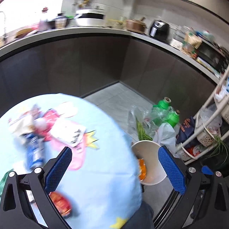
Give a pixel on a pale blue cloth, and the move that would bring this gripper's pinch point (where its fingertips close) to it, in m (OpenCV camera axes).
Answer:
(100,167), offset (-0.037, 0.096, 0.125)

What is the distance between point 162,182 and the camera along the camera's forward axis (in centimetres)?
73.5

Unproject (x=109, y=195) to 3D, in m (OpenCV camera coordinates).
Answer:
(-0.014, 0.193, 0.206)

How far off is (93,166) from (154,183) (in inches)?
9.82

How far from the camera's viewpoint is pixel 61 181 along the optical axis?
8.14 inches

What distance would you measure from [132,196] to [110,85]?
144.2 centimetres

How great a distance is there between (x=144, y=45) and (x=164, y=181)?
56.52 inches

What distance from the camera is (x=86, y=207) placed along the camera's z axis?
0.17 meters

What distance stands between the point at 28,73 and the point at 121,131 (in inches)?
29.78

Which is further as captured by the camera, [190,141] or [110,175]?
[190,141]

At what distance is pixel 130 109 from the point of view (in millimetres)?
1242

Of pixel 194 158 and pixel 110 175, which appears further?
pixel 194 158

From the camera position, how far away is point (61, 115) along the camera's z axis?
34.1 cm

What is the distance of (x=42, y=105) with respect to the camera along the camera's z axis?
1.150 ft

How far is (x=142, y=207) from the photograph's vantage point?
1.918 feet

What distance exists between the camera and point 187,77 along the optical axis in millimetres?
895

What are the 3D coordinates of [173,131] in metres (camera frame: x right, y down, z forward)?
(0.500, 0.139, 0.810)

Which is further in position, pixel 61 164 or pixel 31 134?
pixel 31 134
